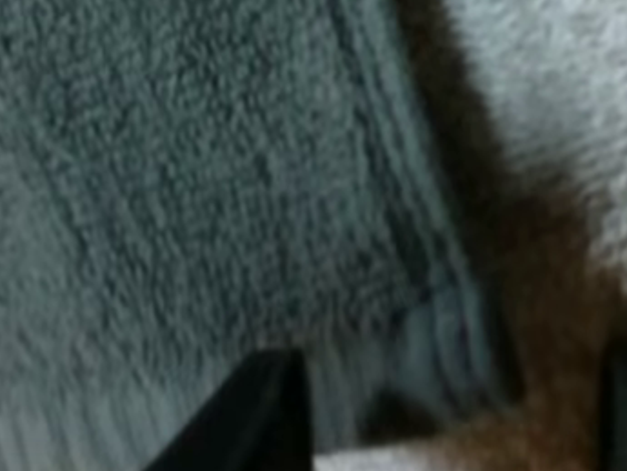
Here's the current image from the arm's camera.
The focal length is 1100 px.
point (411, 51) range from camera = 12.2cm
closer: point (244, 273) or point (547, 177) = point (547, 177)
point (346, 406) to point (547, 177) dist = 4.2cm
straight-line distance point (615, 144) to point (366, 162) = 2.9cm
spatial distance point (244, 273) to point (411, 51) = 3.9cm
camera range to point (615, 144) = 11.3cm
measured depth of point (618, 391) = 13.0cm
